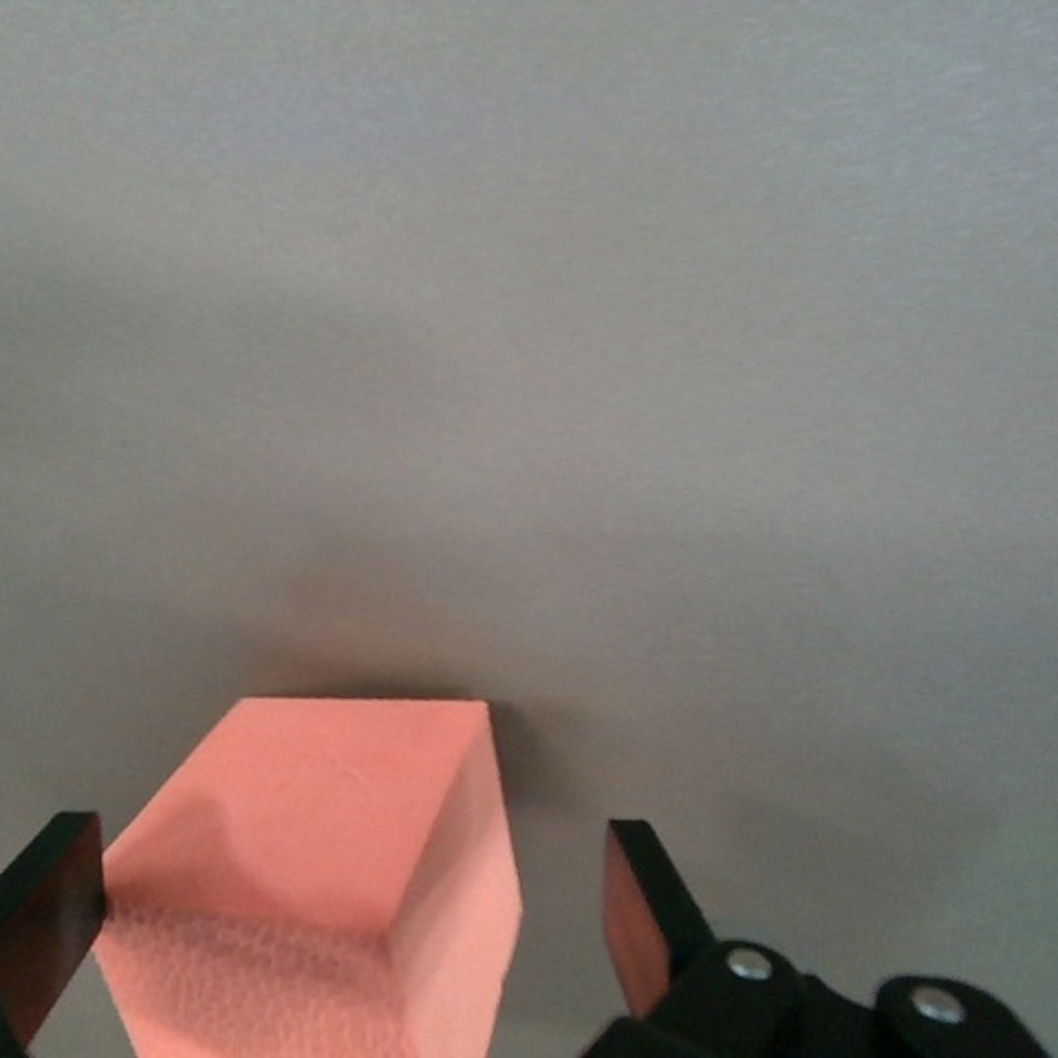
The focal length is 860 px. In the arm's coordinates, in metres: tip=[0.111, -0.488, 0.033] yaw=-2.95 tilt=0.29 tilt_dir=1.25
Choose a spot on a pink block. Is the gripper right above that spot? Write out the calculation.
Pink block: at (311, 887)
Going straight down, the gripper lands at: (356, 861)
Error right in the picture ≈ -0.002 m
Error up in the picture ≈ 0.014 m (as if seen from straight overhead; perspective puts the point's pixel below the landing spot)
Picture right, in the arm's axes = (cos(yaw), sin(yaw)) = (cos(-2.95), sin(-2.95)) = (-0.982, -0.190)
Picture up, in the arm's axes = (-sin(yaw), cos(yaw)) = (0.190, -0.982)
Move = error right * picture right + error up * picture up = -0.002 * (-0.982, -0.190) + 0.014 * (0.190, -0.982) = (0.005, -0.013) m
Target = tip + move = (0.111, -0.488) + (0.005, -0.013) = (0.116, -0.501) m
Distance to move = sqrt(0.005^2 + (-0.013)^2) = 0.014 m
Lined up (within 0.02 m)? 0.014 < 0.02, so yes
